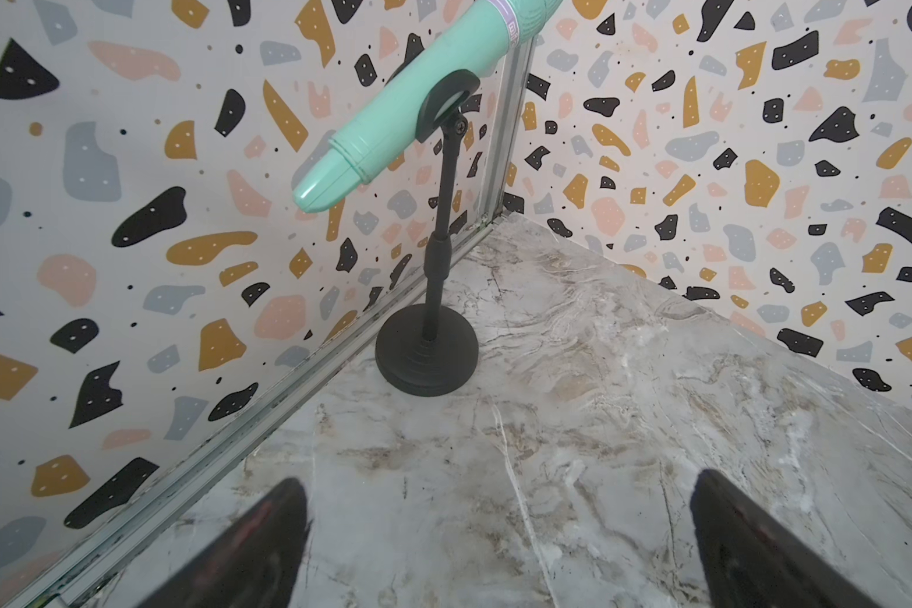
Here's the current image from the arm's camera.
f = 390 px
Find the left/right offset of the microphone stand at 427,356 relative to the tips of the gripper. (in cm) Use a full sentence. With respect to the gripper tips, the lateral displacement of the microphone stand at 427,356 is 7.6cm to the left.
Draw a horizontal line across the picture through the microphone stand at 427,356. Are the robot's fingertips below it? Yes.
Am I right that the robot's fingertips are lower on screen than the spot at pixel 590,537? No.
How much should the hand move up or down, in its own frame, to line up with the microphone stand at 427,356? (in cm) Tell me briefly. Move 17.5cm down.
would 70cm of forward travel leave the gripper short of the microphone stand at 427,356 no
